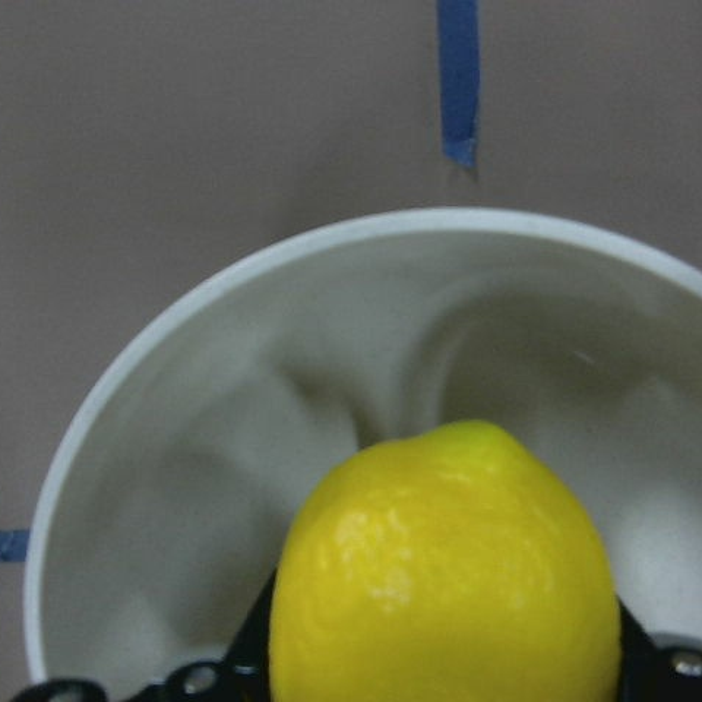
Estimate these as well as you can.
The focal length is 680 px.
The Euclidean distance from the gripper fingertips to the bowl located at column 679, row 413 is 3.1 in.
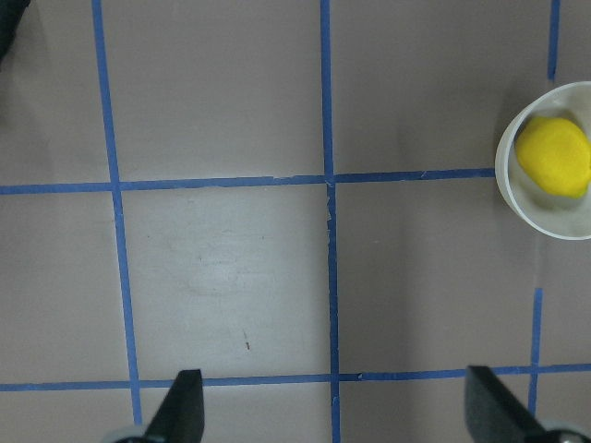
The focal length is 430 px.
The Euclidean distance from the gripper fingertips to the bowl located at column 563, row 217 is 16.7 in.
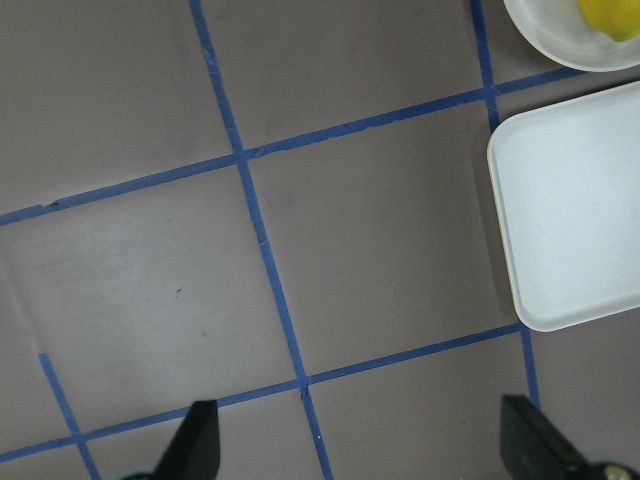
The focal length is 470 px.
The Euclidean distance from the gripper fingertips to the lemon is 15.8 in.
